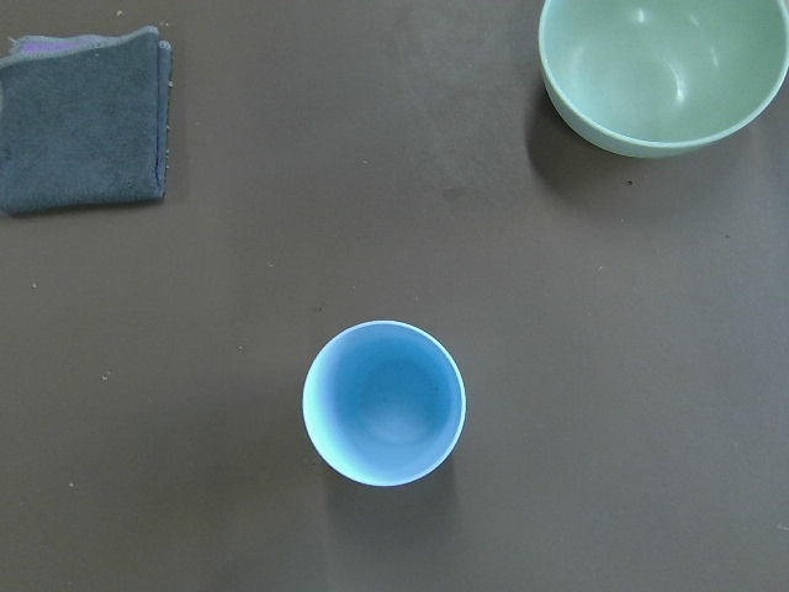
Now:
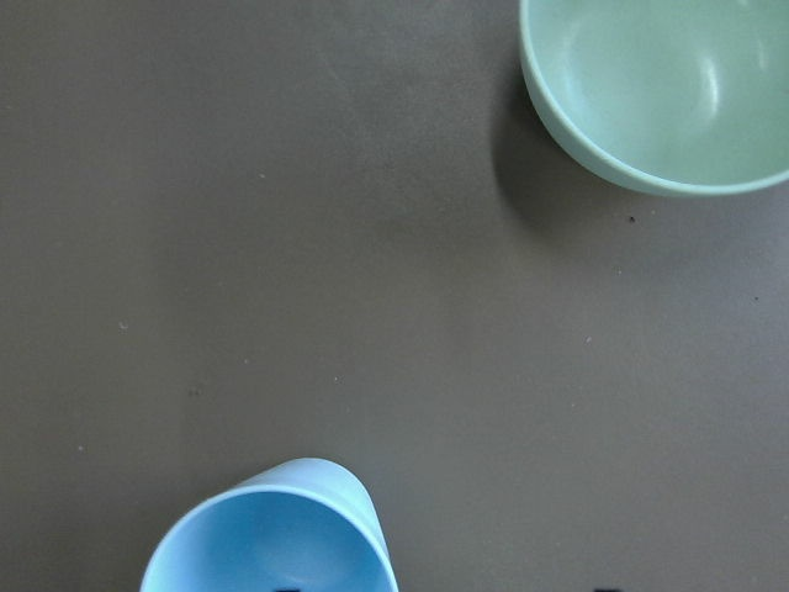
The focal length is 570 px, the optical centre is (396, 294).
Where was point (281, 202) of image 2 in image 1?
[378, 179]
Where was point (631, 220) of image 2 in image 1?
[630, 183]
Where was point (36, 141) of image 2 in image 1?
[215, 145]
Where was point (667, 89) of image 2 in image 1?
[652, 90]
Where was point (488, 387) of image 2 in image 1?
[527, 303]
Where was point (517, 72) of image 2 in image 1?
[542, 84]
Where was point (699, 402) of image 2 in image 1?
[686, 312]
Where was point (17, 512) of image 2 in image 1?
[199, 391]
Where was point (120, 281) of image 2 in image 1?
[269, 235]
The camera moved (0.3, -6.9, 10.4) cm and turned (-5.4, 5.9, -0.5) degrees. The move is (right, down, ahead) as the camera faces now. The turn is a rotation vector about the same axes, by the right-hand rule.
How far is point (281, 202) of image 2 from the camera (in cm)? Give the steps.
Same point in image 1: (378, 179)
Lens distortion: small
Without the rotation = (378, 179) rotated by (5.4, -5.9, 0.5) degrees = (319, 120)
Disparity in y = 120 - 202 = -82 px
Pixels from centre = 120 - 294 = -174 px
Depth = (focal length * move down - pixels from centre * move ahead) / disparity = (570 * (-6.9) - (-174) * 10.4) / (-82) = (-3933 - (-1809.6)) / (-82) = -2123.4 / (-82) = 25.9 cm
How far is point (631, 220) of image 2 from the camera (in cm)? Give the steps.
Same point in image 1: (630, 183)
Lens distortion: small
Without the rotation = (630, 183) rotated by (5.4, -5.9, 0.5) degrees = (569, 133)
Disparity in y = 133 - 220 = -87 px
Pixels from centre = 133 - 294 = -161 px
Depth = (focal length * move down - pixels from centre * move ahead) / disparity = (570 * (-6.9) - (-161) * 10.4) / (-87) = (-3933 - (-1674.4)) / (-87) = -2258.6 / (-87) = 26.0 cm
